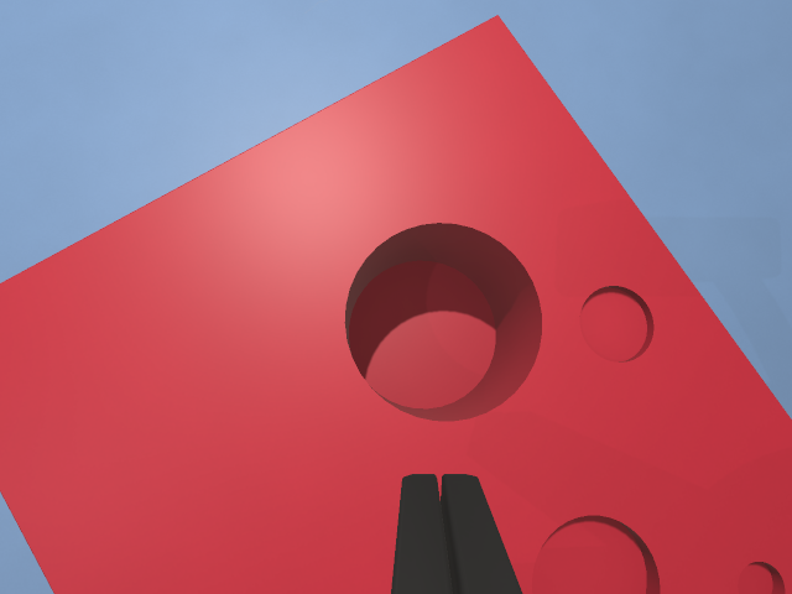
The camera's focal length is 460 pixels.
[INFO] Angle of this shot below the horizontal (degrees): 80
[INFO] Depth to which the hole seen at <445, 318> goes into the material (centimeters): 4.5
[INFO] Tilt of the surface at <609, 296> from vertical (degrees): 90
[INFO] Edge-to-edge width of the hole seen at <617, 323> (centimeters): 2.2
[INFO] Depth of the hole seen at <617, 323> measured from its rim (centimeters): 0.3
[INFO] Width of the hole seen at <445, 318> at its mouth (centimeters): 5.5
